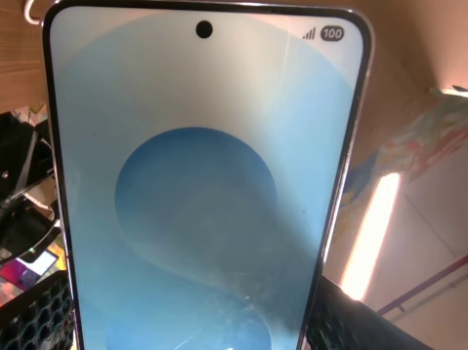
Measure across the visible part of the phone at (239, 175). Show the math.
Real size ≈ 7.0 cm
Endpoints: (57, 175), (343, 175)
Size in pixels = 343 - 57 = 286 px
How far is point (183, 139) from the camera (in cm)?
7.4
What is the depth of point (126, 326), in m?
0.09
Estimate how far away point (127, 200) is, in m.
0.08
